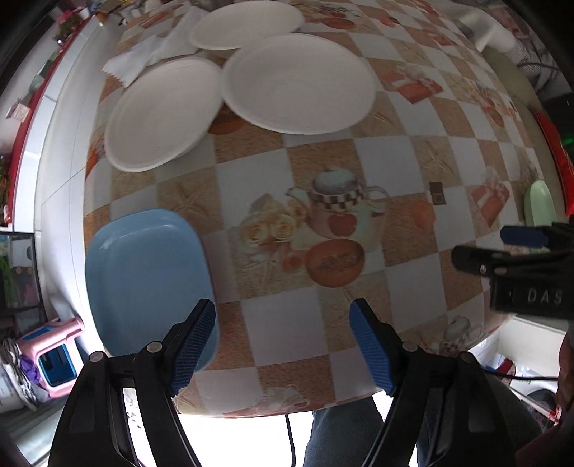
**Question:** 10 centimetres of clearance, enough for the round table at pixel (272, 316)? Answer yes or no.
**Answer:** yes

